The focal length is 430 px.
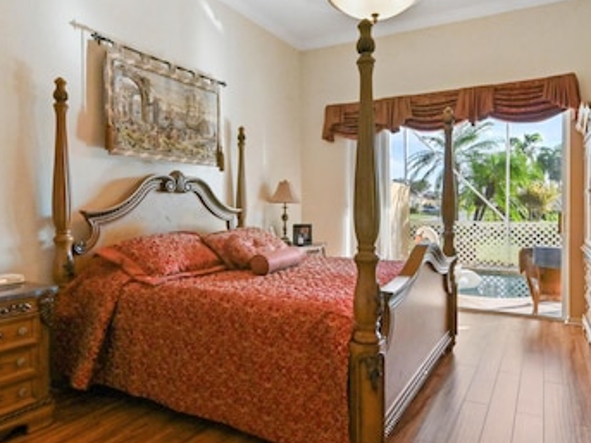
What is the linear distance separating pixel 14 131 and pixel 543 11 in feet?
14.5

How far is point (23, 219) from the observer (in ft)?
8.72

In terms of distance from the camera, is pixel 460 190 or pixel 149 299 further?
pixel 460 190

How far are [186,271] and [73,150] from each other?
3.57 feet

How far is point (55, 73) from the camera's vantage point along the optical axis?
2.79 m

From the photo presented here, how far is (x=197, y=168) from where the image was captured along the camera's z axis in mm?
3887

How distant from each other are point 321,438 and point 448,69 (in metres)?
3.82

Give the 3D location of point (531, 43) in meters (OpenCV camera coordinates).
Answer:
(2.27, -1.70, 3.97)

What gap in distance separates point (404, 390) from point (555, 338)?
2.01 m

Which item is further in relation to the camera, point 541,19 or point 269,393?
point 541,19

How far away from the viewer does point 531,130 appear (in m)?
4.26

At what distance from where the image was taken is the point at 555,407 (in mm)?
2370

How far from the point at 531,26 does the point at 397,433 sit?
3.85m

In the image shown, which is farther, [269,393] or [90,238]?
[90,238]

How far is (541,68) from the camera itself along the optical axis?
3.93 metres

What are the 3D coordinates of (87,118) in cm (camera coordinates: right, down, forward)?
(-139, -70, 299)

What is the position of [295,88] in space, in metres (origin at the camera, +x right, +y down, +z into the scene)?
(0.02, -1.61, 5.19)

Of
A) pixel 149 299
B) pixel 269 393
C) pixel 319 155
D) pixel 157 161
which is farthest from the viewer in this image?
pixel 319 155

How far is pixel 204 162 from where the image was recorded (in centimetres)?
386

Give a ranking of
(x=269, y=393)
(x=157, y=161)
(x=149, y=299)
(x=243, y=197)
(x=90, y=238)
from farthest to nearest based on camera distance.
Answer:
(x=243, y=197)
(x=157, y=161)
(x=90, y=238)
(x=149, y=299)
(x=269, y=393)

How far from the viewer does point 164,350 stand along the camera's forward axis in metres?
2.38

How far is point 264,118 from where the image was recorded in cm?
468

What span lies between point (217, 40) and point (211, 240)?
1977mm
